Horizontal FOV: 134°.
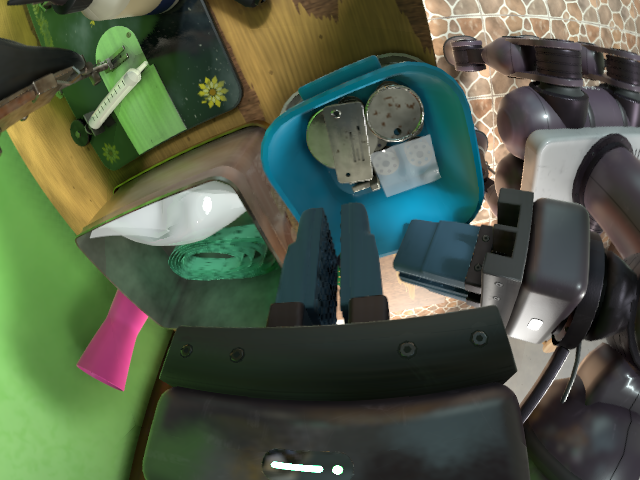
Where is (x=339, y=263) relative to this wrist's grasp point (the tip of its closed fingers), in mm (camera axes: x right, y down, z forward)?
(0, 13, 6)

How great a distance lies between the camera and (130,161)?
217mm

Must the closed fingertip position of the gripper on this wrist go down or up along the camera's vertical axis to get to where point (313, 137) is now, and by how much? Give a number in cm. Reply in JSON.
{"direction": "up", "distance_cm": 7.1}

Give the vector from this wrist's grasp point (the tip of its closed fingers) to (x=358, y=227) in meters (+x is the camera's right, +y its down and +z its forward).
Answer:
(0.005, -0.003, -0.028)

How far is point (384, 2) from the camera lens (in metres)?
0.128

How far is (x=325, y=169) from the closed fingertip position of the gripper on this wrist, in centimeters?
10.2

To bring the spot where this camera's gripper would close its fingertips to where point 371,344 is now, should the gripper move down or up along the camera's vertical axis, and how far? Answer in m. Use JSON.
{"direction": "down", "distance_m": 0.026}

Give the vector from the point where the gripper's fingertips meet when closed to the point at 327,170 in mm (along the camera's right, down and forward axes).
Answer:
(-3, -55, 87)

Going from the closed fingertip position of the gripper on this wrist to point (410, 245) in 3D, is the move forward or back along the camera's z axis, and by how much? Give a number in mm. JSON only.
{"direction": "forward", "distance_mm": 40}

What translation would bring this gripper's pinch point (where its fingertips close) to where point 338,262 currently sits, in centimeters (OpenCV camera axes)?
(0.0, 1.3, 0.6)

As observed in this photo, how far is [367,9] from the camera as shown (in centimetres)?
13.3

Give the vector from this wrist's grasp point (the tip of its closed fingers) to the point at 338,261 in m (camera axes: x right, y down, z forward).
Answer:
(0.000, 0.012, 0.006)

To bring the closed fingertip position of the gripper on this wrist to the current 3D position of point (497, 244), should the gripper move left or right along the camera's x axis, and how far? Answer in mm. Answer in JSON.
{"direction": "right", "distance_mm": 83}

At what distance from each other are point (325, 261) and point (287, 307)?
0.105ft

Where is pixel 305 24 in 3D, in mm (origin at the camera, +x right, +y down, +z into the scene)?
(-10, -144, 143)

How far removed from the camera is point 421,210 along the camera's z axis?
0.646 ft

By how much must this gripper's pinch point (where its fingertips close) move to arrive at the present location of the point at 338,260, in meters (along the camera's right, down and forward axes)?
(0.000, 0.012, 0.006)

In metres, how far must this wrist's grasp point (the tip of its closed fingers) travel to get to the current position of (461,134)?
0.092
